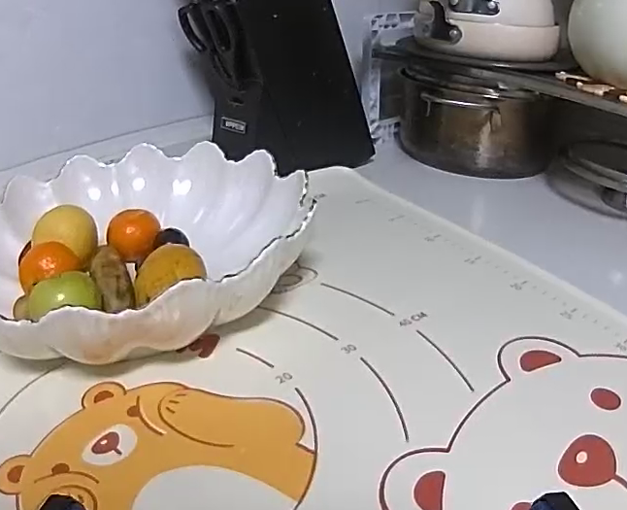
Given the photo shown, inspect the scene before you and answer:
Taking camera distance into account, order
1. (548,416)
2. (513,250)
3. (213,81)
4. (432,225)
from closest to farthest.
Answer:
(548,416) → (513,250) → (432,225) → (213,81)

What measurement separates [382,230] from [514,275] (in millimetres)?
127

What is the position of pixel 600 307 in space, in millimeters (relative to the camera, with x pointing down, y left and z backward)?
(35, -219, -421)

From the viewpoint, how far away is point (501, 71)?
58.9 centimetres

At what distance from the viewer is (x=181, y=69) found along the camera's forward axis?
62.6cm

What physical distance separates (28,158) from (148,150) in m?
0.136

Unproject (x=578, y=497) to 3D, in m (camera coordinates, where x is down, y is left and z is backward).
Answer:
(0.119, -0.136, -0.264)

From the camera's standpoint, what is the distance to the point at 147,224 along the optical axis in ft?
1.513

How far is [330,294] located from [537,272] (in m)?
0.173

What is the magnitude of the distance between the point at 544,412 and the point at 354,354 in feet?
0.406

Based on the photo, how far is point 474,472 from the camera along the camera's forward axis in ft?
0.931

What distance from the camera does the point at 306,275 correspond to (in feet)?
1.525

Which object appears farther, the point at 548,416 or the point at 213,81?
the point at 213,81

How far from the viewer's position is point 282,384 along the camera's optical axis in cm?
34.9

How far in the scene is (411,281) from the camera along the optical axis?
0.456 meters

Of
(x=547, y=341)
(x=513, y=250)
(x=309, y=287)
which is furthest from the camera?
(x=513, y=250)

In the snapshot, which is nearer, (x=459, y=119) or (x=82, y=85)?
(x=82, y=85)

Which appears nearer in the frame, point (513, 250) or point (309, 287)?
point (309, 287)

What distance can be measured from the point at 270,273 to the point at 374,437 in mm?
117

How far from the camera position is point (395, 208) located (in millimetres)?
579

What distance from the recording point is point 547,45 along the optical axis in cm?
60.9

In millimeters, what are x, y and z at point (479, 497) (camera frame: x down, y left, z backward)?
(117, -83, -269)

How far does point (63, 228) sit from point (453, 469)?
32.6cm
